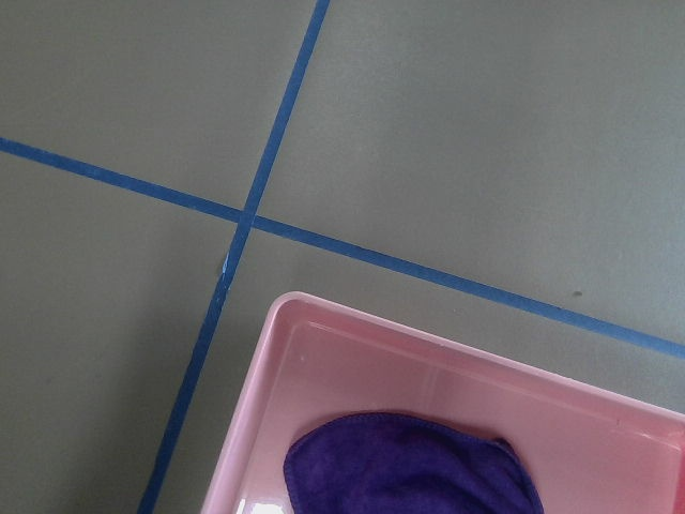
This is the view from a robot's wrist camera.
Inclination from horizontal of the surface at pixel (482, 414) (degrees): 0
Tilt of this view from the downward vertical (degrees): 10
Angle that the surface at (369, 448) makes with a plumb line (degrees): 78
